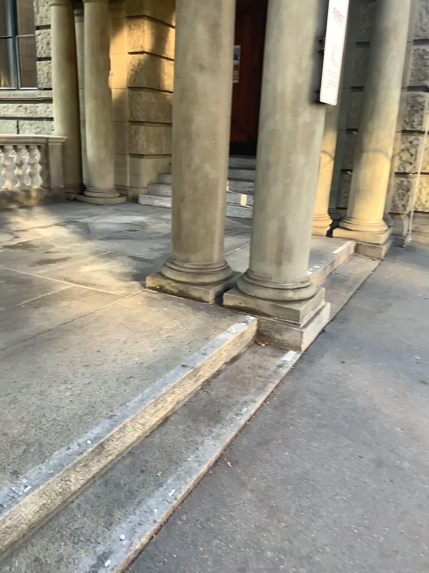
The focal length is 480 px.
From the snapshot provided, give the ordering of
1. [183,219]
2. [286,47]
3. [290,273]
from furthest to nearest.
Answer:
[183,219]
[290,273]
[286,47]

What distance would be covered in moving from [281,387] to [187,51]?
2220mm

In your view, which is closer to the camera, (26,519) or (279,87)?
(26,519)

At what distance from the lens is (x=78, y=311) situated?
10.3 ft

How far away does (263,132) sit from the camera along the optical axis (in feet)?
10.1

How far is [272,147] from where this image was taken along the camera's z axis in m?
3.06

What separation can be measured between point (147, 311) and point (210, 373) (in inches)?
28.3

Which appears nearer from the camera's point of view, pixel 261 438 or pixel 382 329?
pixel 261 438

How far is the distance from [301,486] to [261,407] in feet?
1.85

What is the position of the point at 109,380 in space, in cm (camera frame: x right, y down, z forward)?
(-51, 49, 232)

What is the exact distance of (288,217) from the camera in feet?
10.3

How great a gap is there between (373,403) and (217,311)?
119 cm

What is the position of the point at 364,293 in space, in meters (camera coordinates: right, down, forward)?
(1.37, 0.12, 4.33)

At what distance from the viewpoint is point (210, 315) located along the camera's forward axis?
10.5 ft

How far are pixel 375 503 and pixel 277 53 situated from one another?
8.18 feet

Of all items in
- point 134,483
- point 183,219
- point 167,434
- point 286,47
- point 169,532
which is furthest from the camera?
point 183,219

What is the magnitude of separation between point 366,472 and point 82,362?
1.47 meters

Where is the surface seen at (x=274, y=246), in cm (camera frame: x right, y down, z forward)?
(41, -23, 322)

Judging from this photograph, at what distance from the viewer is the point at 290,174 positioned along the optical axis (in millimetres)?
3057

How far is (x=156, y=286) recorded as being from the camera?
3.55 meters

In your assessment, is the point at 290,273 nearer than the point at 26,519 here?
No

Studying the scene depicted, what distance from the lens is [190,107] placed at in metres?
3.22

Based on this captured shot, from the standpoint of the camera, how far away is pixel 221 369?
281 cm
